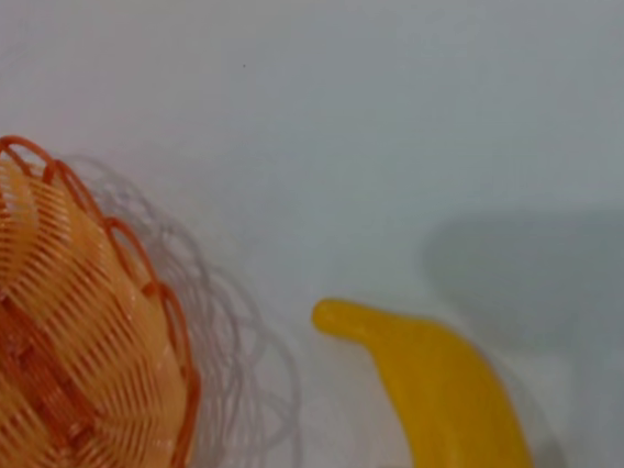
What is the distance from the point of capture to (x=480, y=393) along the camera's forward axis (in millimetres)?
208

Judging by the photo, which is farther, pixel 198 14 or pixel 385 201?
pixel 198 14

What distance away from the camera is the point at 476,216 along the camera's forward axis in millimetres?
259

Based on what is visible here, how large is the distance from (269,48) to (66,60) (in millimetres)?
100

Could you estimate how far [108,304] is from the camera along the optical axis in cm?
25.9

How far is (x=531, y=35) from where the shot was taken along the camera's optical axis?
0.286m

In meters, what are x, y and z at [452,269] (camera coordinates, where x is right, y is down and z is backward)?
(0.054, 0.014, -0.253)

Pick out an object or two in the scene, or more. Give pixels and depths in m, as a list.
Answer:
- basket [64, 353]: 0.262 m
- banana [458, 409]: 0.204 m

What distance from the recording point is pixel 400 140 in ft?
0.914

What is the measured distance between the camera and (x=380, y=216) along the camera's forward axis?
267 millimetres

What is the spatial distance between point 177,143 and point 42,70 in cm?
8.5

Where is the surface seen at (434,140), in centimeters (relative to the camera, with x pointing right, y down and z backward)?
(5.1, -3.9, -27.5)

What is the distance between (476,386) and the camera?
0.688 feet

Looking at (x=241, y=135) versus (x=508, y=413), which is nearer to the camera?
(x=508, y=413)

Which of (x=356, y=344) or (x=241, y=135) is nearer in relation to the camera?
(x=356, y=344)

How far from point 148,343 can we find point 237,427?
45 millimetres

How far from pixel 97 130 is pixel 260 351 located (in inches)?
5.20

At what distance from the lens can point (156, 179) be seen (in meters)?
0.293
